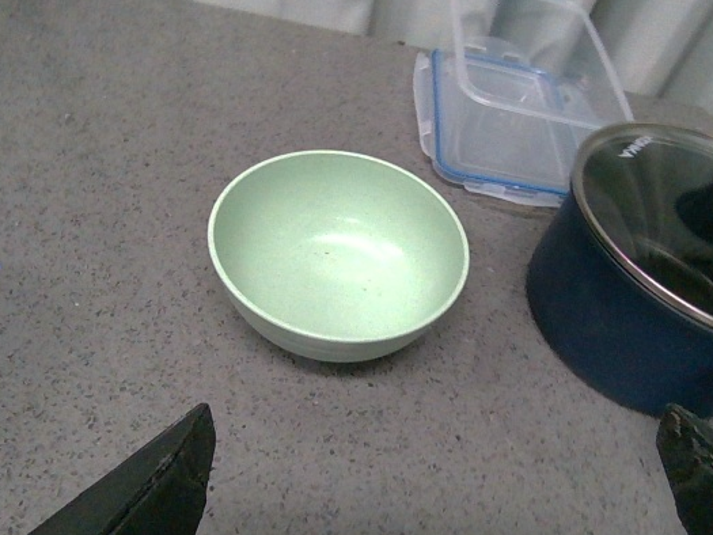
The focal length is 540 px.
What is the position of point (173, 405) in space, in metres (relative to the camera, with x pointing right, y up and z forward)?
(-0.091, -0.069, 0.269)

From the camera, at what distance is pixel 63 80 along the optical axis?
0.44m

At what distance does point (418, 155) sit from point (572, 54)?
21.3 cm

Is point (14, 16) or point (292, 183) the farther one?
point (14, 16)

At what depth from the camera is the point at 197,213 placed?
1.191 ft

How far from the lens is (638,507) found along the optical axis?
0.882 feet

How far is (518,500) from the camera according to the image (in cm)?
26.2

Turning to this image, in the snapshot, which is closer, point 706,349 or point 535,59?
point 706,349

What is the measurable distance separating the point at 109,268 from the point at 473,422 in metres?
0.23

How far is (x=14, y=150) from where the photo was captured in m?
0.38

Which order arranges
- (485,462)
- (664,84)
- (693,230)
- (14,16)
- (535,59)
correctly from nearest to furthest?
1. (485,462)
2. (693,230)
3. (14,16)
4. (535,59)
5. (664,84)

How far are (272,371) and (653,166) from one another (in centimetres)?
25.7

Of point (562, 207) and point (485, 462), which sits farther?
point (562, 207)

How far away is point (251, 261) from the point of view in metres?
0.31

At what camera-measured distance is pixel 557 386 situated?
0.31 meters

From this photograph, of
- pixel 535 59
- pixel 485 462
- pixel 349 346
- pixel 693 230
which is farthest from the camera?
pixel 535 59

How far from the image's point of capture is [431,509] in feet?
0.83

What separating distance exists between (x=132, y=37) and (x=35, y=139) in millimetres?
161

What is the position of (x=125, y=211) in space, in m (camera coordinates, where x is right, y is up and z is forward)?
(-0.148, 0.036, 0.355)

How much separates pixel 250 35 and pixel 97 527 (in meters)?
0.54

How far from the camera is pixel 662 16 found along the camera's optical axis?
551mm

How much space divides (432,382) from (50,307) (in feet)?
0.70

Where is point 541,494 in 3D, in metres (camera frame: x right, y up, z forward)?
(0.095, -0.117, 0.266)
